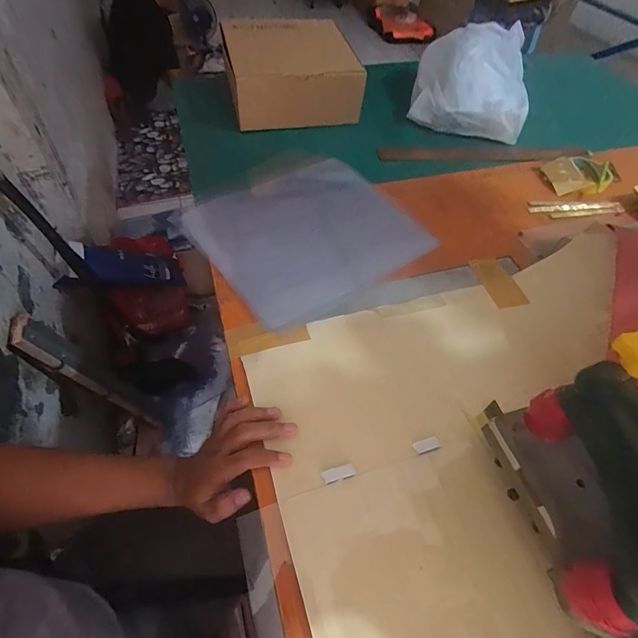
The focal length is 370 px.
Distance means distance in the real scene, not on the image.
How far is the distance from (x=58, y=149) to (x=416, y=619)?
1.351 m

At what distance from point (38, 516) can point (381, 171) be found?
2.403 ft

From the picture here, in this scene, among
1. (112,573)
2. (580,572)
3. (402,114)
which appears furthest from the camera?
(402,114)

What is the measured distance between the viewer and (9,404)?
2.299 feet

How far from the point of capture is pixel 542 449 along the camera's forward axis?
31.3 centimetres

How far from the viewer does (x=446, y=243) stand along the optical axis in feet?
1.939

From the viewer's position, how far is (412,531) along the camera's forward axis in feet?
1.171

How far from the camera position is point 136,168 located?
204.2cm

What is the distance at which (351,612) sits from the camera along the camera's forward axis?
1.045 feet

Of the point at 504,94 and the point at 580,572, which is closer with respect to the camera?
the point at 580,572

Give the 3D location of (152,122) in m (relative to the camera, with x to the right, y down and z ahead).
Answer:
(-1.077, -1.272, 2.423)

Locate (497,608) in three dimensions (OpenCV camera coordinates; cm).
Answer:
(15.3, 24.9, 32.1)

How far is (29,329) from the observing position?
773mm

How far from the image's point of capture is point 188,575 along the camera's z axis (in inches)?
18.77

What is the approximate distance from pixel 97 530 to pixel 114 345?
2.419 ft

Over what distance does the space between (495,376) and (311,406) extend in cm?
23.1

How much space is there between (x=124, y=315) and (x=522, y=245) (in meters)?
1.090

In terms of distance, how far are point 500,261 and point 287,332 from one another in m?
0.355

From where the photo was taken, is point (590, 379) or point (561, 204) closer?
point (590, 379)

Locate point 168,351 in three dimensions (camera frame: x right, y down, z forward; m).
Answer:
(-0.553, 0.118, 1.370)

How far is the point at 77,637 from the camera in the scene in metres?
0.328

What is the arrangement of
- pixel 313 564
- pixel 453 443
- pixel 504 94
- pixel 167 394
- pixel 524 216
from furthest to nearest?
pixel 167 394 > pixel 504 94 > pixel 524 216 > pixel 453 443 > pixel 313 564

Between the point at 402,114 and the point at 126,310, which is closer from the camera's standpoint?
the point at 402,114
